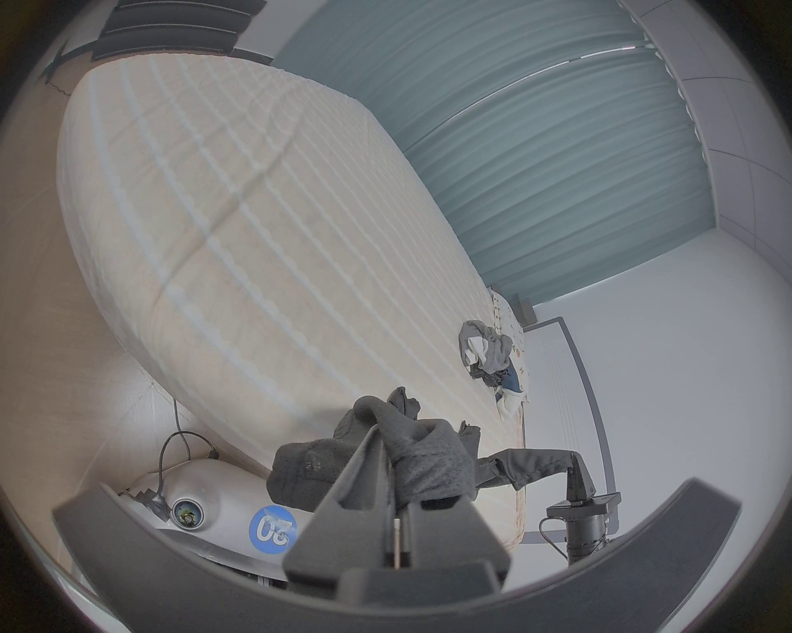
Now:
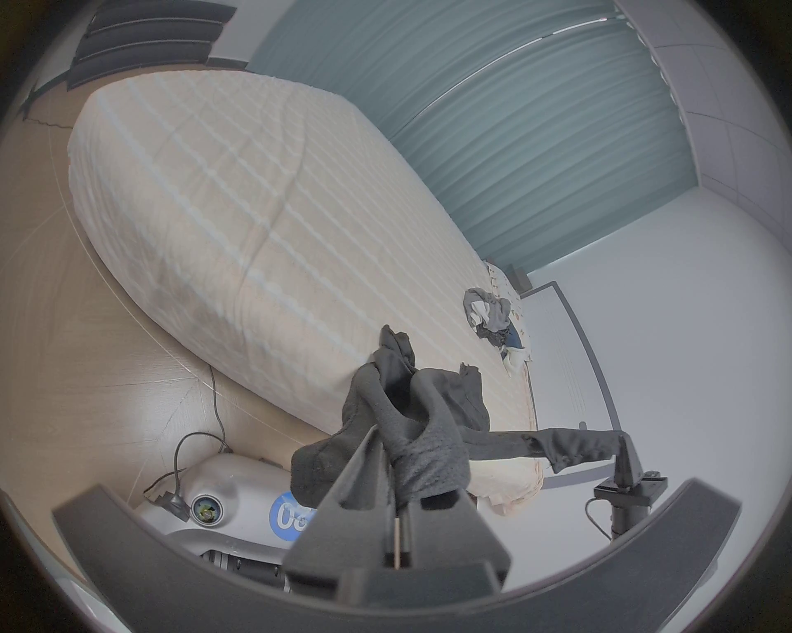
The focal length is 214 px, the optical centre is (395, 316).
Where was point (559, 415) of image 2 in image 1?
hidden
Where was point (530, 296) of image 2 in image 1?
[534, 331]
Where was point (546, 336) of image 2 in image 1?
[547, 375]
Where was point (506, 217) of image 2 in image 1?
[518, 244]
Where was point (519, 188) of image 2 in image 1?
[534, 215]
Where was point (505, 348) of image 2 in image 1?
[501, 390]
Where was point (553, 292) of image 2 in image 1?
[558, 329]
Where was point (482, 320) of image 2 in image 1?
[477, 360]
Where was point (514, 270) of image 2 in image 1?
[519, 301]
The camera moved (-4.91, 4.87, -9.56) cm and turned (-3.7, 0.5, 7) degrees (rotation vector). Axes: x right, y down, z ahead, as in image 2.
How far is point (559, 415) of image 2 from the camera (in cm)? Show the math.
Same point in image 1: hidden, so can't triangulate
Depth ≈ 91.6 cm
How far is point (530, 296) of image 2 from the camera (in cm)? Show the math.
Same point in image 1: (534, 331)
Lens distortion: too large to triangulate
Depth ≈ 162.8 cm
